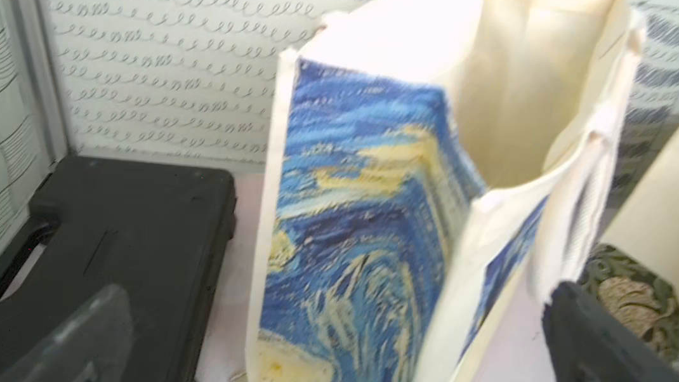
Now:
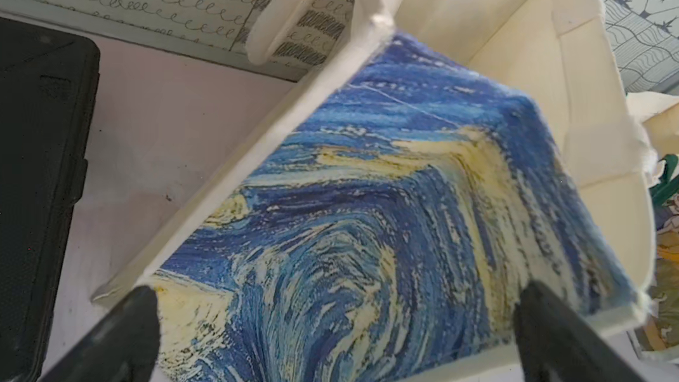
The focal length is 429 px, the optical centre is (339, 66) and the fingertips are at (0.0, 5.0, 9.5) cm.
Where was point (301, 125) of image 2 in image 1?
[286, 151]
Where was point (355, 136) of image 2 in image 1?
[328, 153]
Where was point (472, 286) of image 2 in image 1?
[441, 263]
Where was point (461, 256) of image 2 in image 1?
[434, 241]
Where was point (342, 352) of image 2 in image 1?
out of view
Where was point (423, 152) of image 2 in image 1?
[390, 160]
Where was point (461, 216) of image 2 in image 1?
[429, 206]
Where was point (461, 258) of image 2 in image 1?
[434, 243]
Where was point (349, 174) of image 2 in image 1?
[351, 196]
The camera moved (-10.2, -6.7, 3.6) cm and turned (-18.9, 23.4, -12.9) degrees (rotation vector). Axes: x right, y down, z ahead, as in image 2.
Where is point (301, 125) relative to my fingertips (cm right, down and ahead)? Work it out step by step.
Match in image 1: (286, 151)
Lens distortion: small
Corrected for the turn = (286, 151) rotated by (18.9, -23.4, 12.9) degrees = (84, -29)
Parallax in x = 84 - 301 = -217 px
Pixels from centre = 84 - 339 = -255 px
Depth = (focal length * move right - pixels from centre * move ahead) / parallax = (429 * (-10.2) - (-255) * 3.6) / (-217) = (-4375.8 - (-918)) / (-217) = -3457.8 / (-217) = 15.9 cm
Right of the camera = (x - centre x) * depth / focal length = (301 - 339) * 15.9 / 429 = -1.4 cm
Down from the camera = (y - centre y) * depth / focal length = (125 - 66) * 15.9 / 429 = 2.2 cm
Offset = (right, down, depth) - fingertips = (-1.4, 2.2, 15.9) - (0.0, 5.0, 9.5) = (-1.4, -2.8, 6.4) cm
Between the fingers? no
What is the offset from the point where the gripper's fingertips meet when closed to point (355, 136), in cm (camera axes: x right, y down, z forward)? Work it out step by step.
Match in image 1: (328, 153)
Lens distortion: small
Corrected for the turn = (328, 153) rotated by (18.9, -23.4, 12.9) degrees = (136, -16)
Parallax in x = 136 - 355 = -219 px
Pixels from centre = 136 - 339 = -203 px
Depth = (focal length * move right - pixels from centre * move ahead) / parallax = (429 * (-10.2) - (-203) * 3.6) / (-219) = (-4375.8 - (-730.8)) / (-219) = -3645 / (-219) = 16.6 cm
Right of the camera ≈ 0.6 cm
Down from the camera ≈ 2.5 cm
Offset = (right, down, depth) - fingertips = (0.6, 2.5, 16.6) - (0.0, 5.0, 9.5) = (0.6, -2.5, 7.1) cm
Between the fingers? no
